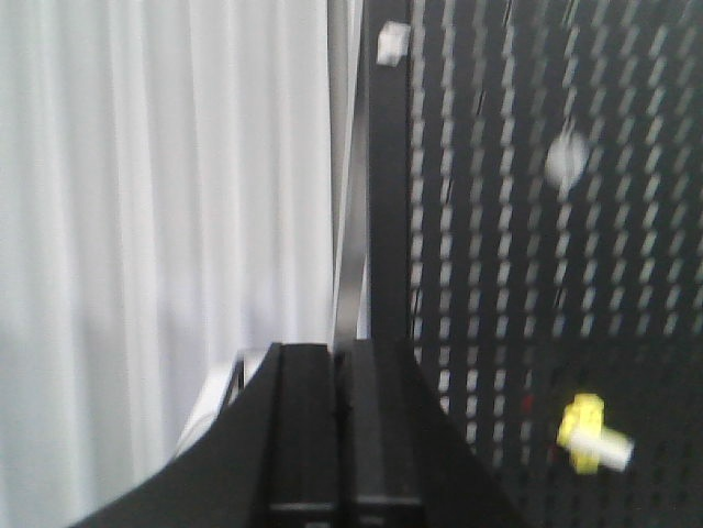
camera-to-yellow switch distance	300 mm
